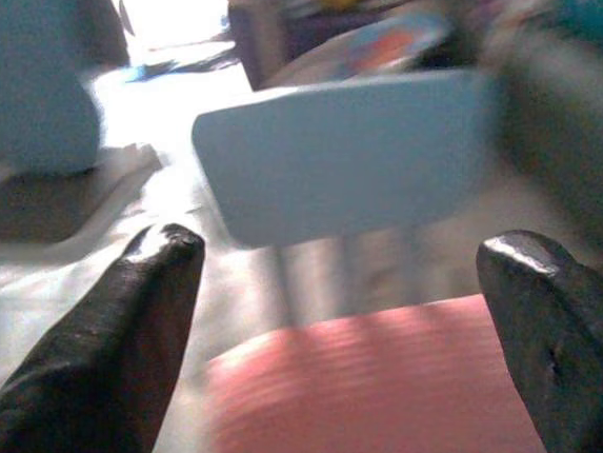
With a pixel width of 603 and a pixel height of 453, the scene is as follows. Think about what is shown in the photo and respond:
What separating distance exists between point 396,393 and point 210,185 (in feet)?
1.06

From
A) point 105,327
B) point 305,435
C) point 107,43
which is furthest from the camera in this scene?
point 107,43

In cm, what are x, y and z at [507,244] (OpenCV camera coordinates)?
(4.7, 0.4, 9.7)

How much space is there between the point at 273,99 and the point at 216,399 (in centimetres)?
35.0

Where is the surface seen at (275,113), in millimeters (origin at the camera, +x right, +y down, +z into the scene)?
(-29, -126, 477)

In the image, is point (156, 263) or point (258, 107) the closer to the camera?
point (156, 263)

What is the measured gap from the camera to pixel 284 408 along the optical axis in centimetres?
49.0

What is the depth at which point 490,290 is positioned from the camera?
10.2 centimetres

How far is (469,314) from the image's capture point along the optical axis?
23.22 inches

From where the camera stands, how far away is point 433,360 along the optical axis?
1.740 ft

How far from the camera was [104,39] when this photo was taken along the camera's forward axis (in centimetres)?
83.1

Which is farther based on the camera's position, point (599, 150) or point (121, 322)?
point (599, 150)

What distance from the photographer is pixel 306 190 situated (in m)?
0.52

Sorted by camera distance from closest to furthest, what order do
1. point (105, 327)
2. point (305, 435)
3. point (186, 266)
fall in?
1. point (105, 327)
2. point (186, 266)
3. point (305, 435)

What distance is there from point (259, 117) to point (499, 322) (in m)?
0.41

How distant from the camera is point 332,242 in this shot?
561mm

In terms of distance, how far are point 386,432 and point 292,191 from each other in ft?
0.96

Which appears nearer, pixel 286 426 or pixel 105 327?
pixel 105 327

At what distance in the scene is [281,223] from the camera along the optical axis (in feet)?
1.75

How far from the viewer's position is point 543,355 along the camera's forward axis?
7.6 cm

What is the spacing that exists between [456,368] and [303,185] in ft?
0.95

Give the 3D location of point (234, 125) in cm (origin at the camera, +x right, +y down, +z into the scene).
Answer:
(-7.4, -11.1, 47.7)

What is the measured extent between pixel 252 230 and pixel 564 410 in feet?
1.55
